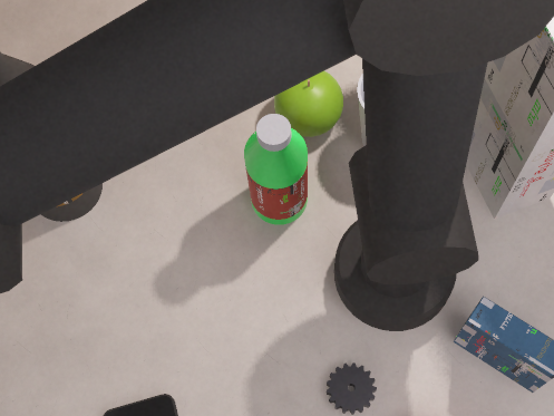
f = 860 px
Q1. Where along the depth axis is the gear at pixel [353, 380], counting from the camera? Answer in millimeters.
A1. 798mm

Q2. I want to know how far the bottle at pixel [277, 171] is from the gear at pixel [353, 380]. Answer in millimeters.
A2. 210mm

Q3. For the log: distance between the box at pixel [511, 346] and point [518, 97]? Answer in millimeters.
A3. 213mm

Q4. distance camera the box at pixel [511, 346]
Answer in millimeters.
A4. 737mm

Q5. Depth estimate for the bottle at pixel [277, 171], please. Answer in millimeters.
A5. 764mm

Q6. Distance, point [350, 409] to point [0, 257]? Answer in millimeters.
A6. 434mm

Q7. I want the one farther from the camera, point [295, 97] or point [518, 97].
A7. point [295, 97]

